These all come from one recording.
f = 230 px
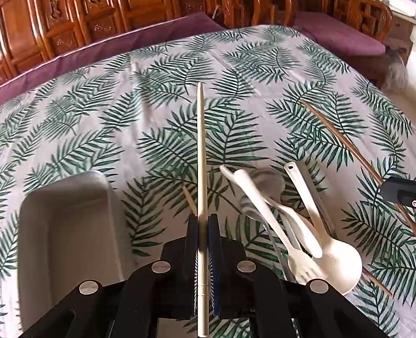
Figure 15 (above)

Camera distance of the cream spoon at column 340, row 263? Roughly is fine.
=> 20 cm
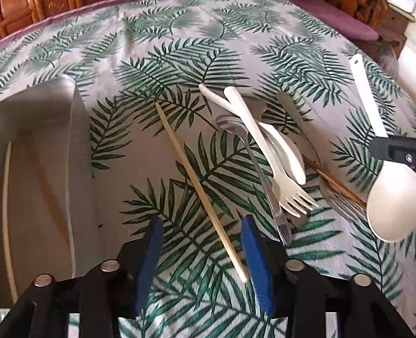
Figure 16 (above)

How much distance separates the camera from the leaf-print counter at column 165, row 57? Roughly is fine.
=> 30 cm
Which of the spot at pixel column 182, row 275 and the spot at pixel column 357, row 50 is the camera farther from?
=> The spot at pixel column 357, row 50
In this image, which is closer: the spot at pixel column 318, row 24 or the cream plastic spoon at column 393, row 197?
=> The cream plastic spoon at column 393, row 197
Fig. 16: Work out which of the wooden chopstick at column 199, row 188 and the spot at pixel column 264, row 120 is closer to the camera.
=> The wooden chopstick at column 199, row 188
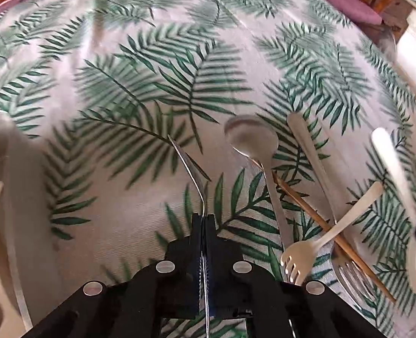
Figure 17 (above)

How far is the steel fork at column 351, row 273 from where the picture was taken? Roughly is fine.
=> 15 cm
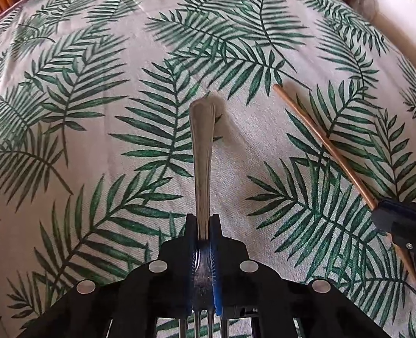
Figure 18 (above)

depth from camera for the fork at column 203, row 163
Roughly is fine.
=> 15 cm
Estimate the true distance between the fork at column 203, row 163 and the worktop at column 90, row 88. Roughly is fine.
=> 13 cm
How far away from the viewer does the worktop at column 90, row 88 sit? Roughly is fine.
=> 18 cm
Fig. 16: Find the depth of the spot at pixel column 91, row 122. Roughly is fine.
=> 23 cm
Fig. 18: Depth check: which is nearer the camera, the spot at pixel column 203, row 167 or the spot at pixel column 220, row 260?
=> The spot at pixel column 220, row 260
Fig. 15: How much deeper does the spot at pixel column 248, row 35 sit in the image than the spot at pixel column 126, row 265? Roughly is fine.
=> 37 cm
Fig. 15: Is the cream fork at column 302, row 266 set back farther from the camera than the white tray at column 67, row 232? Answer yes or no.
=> No
